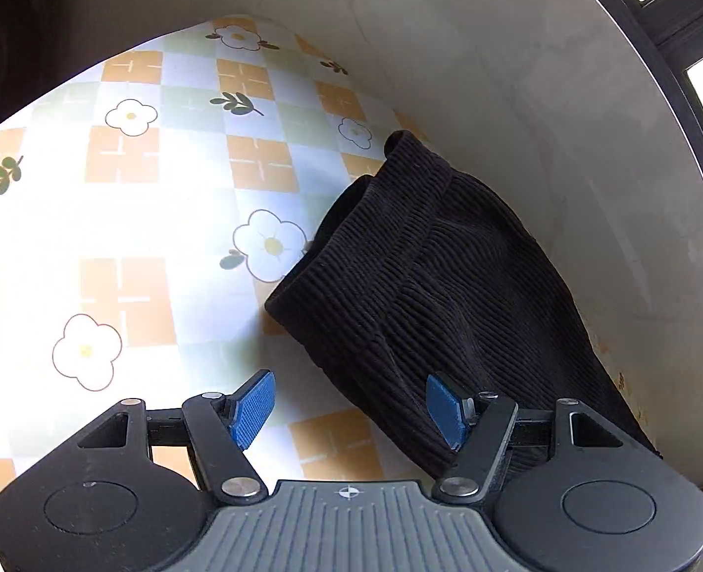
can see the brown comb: False.
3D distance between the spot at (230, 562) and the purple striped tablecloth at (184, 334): Not in view.
